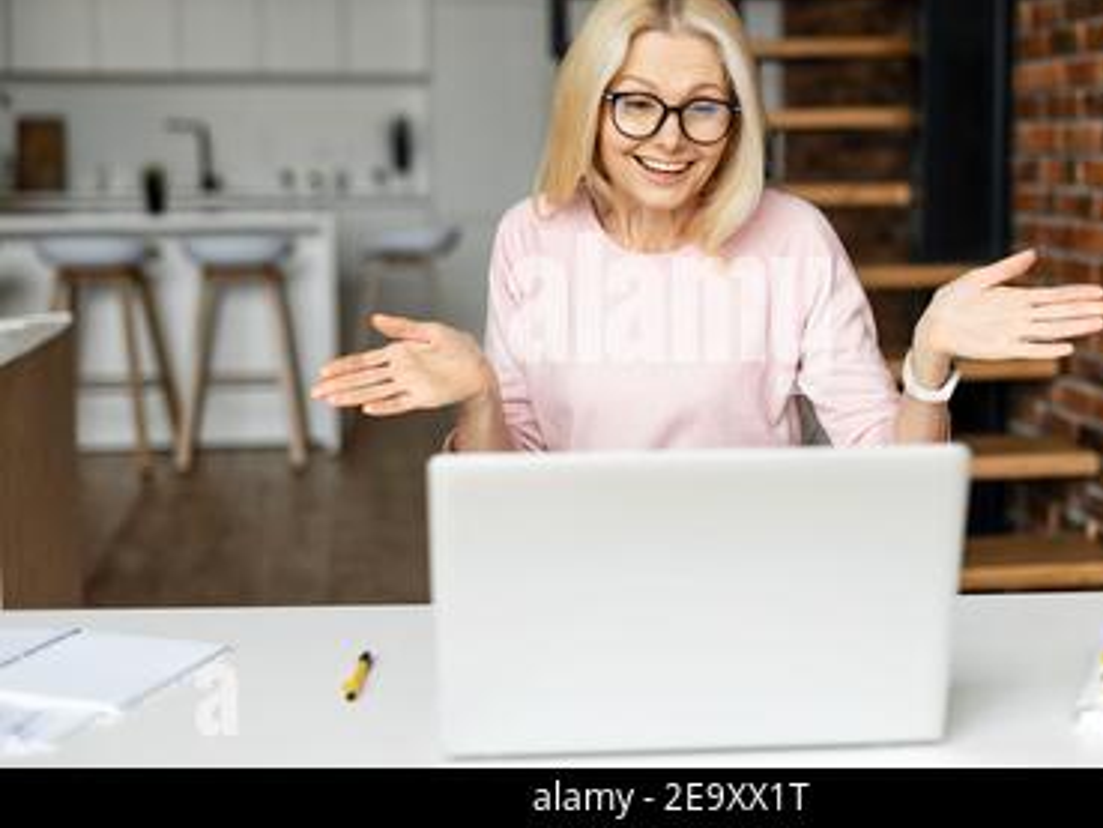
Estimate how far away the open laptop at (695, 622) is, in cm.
120.3
